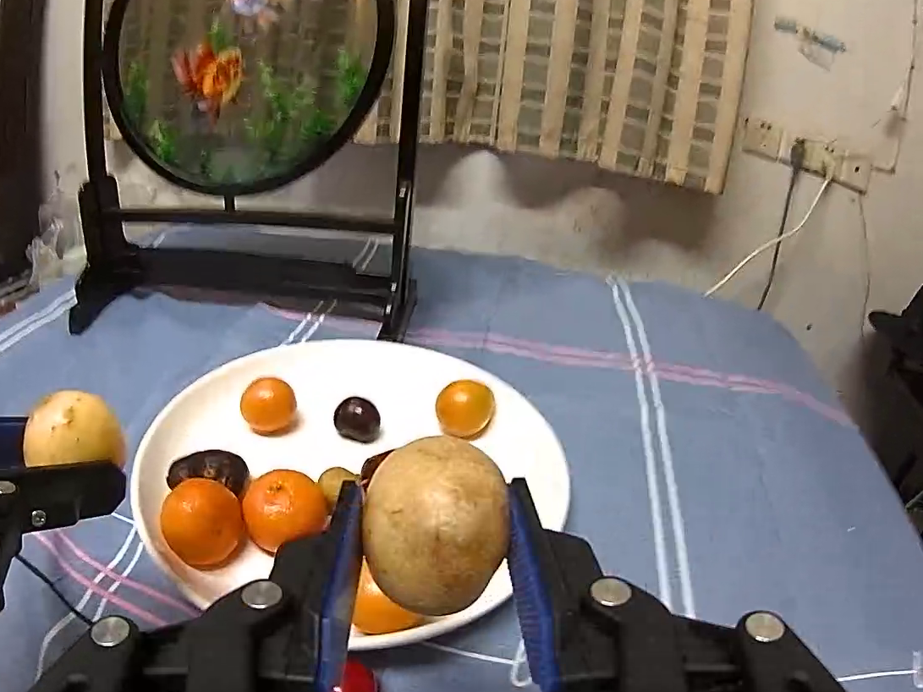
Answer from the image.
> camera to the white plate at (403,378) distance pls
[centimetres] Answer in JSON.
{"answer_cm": 38.8}
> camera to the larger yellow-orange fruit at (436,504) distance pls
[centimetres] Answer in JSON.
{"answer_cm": 10.2}
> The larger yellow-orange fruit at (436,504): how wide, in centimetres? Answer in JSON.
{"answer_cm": 3.0}
